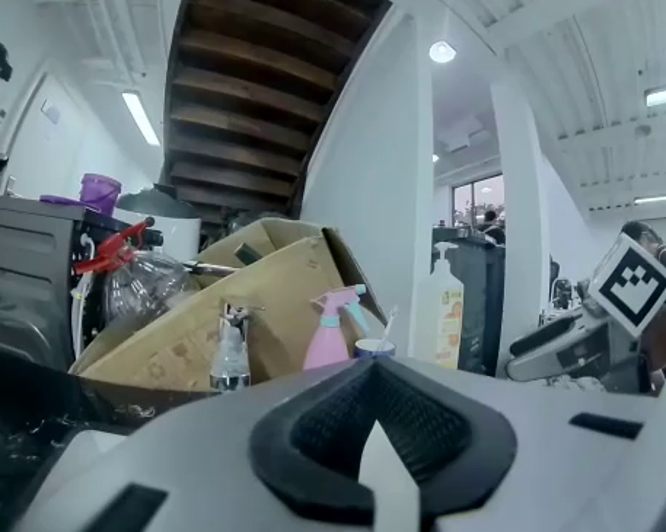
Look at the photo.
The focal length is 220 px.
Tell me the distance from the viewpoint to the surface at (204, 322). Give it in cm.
About 32.8 centimetres
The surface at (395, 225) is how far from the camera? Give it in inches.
About 35.5 inches
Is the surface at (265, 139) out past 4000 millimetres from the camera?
No
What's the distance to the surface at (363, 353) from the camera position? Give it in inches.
About 14.5 inches
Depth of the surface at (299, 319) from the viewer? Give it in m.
About 0.371 metres
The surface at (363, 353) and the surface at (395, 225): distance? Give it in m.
About 0.663 metres
